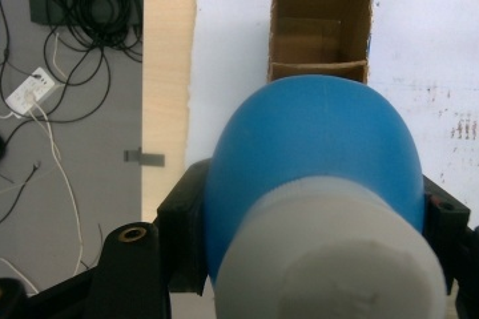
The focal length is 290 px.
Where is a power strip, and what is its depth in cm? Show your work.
Location: (28, 100)
Opposite edges: (22, 82), (41, 101)
Size in pixels = sqrt((41 - 22)^2 + (101 - 82)^2) = 27 px
Physical size ≈ 10.8 cm
Distance = focal length * physical size / size in pixels = 290 * 10.8 / 27 = 116.0 cm
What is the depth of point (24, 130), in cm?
123.0
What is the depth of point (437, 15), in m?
0.435
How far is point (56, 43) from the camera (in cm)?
117.0
